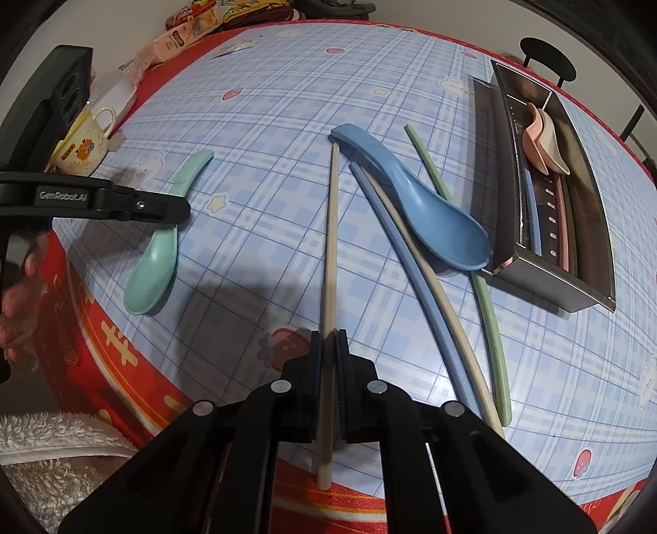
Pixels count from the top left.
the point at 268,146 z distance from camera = 18.6 centimetres
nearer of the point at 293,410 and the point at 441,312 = the point at 293,410
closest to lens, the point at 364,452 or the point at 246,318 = the point at 364,452
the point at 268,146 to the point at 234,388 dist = 18.0 centimetres
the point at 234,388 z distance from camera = 12.6 centimetres
